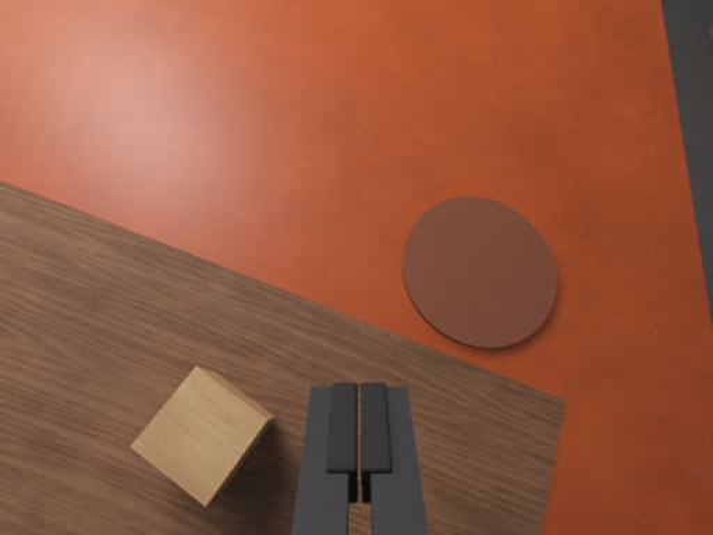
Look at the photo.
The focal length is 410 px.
Input: Which is nearer in depth, the coaster at pixel (478,272) or the cube at pixel (204,433)?
Output: cube
Input: Can you estimate how far the cube at pixel (204,433) is from the coaster at pixel (478,272) in centimetres?
Output: 17.9
Input: Length of the straight line joining point (96,428) and point (344,213) in centimetres?
Output: 18.2
